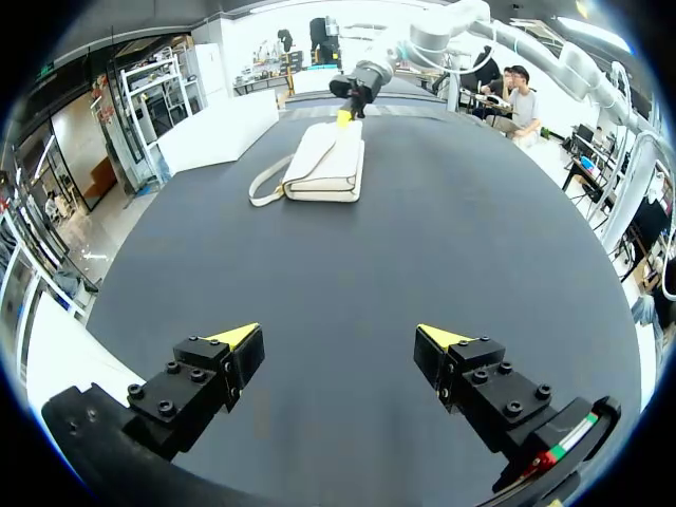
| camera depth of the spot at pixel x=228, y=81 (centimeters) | 359.7 |
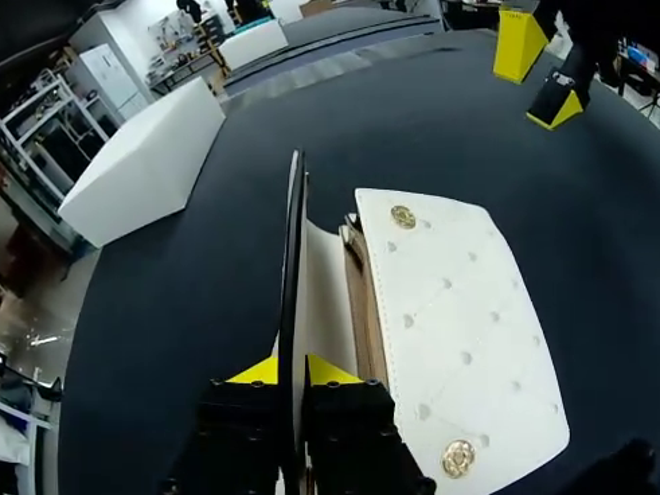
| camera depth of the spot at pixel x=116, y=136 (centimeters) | 57.1 |
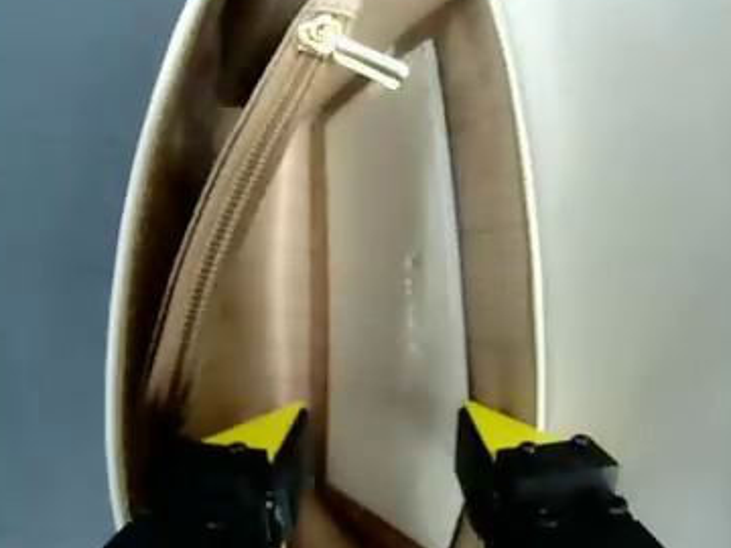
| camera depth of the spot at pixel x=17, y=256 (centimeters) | 13.4 |
